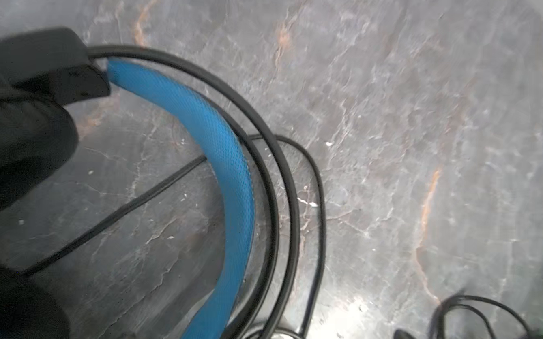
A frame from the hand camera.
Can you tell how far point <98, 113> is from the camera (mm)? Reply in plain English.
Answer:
In this image, the depth of point <98, 113> is roughly 190 mm.
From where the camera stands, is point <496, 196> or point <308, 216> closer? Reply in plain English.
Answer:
Of point <496, 196> and point <308, 216>, the lower depth value goes to point <308, 216>.
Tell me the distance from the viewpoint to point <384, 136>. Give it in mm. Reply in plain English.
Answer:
The camera sees point <384, 136> at a depth of 233 mm.
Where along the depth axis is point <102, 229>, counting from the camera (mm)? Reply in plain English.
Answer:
In this image, the depth of point <102, 229> is roughly 170 mm.
